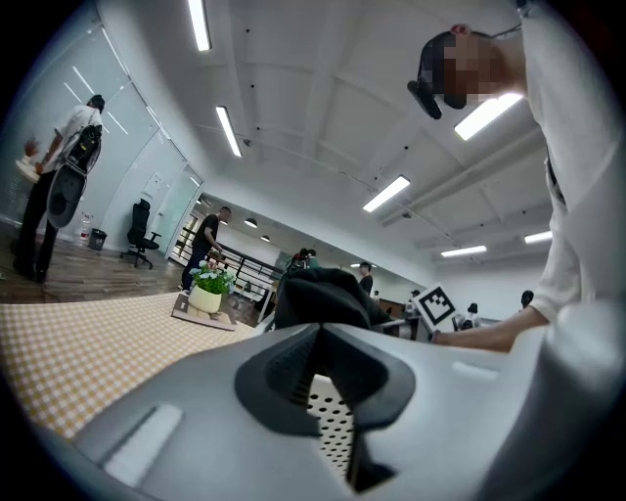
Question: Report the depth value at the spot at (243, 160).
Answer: 360.6 cm

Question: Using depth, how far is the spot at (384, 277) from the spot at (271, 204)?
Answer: 481.1 cm

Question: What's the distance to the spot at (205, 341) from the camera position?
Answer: 34.0 cm

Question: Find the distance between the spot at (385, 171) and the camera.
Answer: 269.7 cm

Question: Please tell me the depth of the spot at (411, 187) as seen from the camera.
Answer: 272.5 cm

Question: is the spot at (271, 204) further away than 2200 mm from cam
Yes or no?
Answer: Yes

